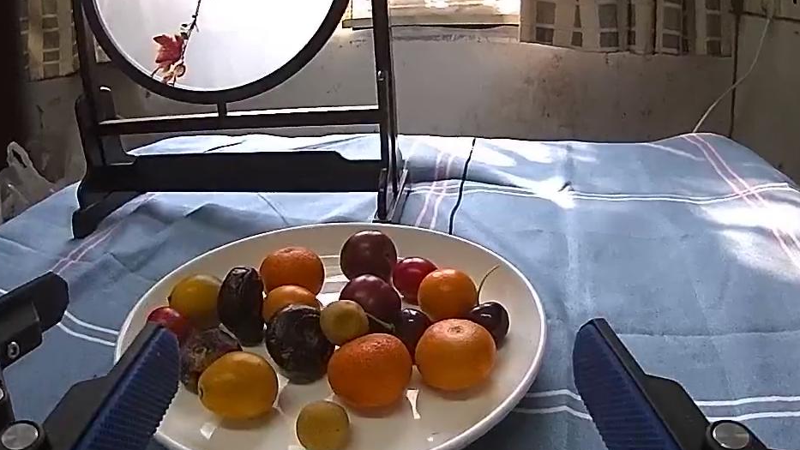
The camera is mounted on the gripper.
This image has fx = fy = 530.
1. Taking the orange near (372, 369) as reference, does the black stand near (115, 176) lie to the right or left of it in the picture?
left
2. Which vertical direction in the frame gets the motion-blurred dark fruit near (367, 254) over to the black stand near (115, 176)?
up
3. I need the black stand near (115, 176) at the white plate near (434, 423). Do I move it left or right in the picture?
right
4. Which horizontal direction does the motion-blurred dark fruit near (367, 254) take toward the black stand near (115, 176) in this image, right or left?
left
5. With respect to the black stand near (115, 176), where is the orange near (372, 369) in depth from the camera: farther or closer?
closer
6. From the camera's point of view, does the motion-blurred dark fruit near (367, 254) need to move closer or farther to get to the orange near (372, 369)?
closer
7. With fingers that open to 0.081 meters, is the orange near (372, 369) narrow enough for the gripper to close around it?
yes
